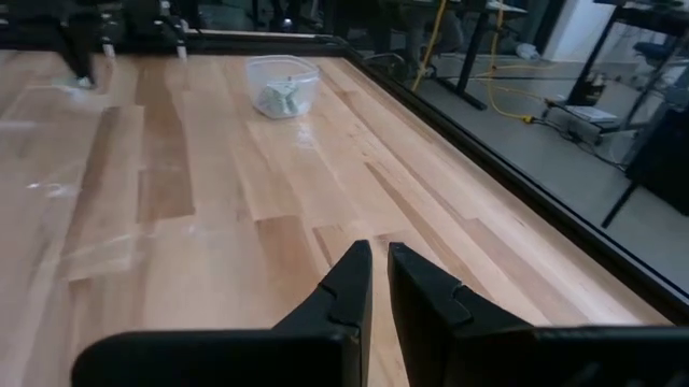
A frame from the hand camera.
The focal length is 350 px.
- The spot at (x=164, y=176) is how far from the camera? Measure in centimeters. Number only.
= 32.6
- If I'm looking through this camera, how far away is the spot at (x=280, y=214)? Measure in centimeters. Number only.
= 30.7
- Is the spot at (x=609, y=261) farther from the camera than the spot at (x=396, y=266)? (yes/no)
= yes
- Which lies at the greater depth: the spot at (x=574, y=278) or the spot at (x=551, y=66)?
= spot at (x=551, y=66)
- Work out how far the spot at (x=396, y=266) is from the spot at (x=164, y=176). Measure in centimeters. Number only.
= 30.4
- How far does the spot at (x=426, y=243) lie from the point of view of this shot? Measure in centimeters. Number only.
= 30.3
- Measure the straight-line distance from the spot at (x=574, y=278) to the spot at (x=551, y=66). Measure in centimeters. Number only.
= 483.4
